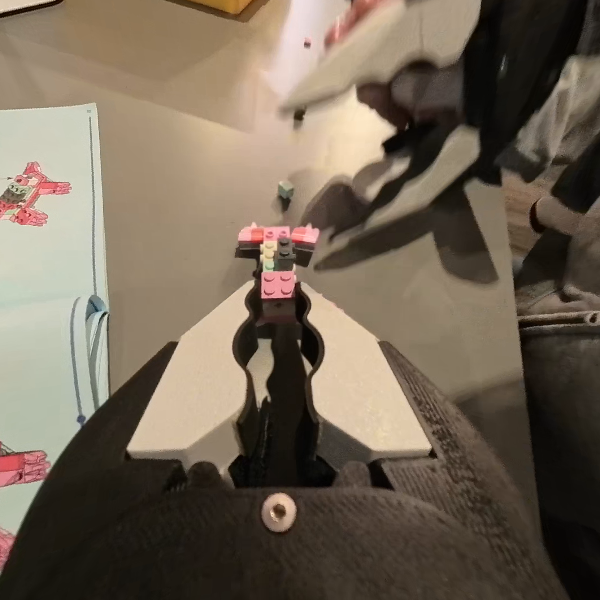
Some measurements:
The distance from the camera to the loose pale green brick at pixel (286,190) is 8.5 in.
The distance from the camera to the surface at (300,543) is 1.8 in.
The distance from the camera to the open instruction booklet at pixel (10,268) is 6.2 in.
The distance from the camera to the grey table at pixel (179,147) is 9.2 in.
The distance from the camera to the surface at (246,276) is 7.3 in.
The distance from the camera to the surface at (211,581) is 1.6 in.
